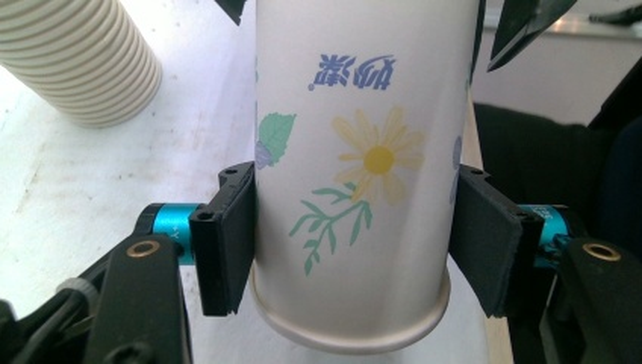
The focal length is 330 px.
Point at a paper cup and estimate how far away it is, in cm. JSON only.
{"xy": [364, 61], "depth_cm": 6.5}
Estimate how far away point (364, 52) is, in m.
0.065
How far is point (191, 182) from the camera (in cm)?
19.6
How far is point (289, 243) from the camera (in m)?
0.080
